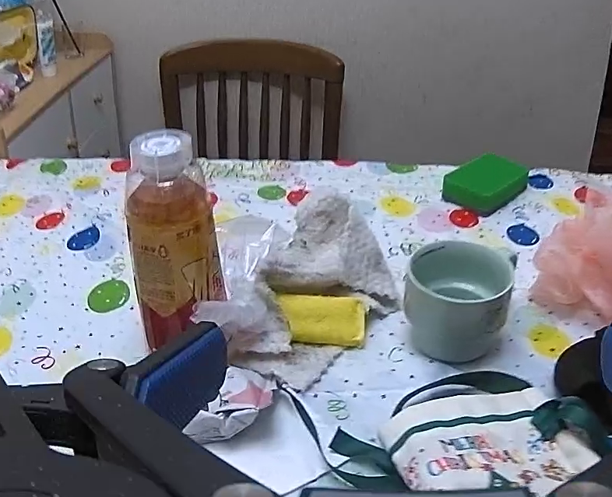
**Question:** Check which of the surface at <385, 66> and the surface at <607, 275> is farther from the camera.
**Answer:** The surface at <385, 66> is the more distant one.

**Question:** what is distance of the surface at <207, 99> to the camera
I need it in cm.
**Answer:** That's 137 cm.

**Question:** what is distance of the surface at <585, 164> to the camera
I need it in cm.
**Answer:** 149 cm or so.

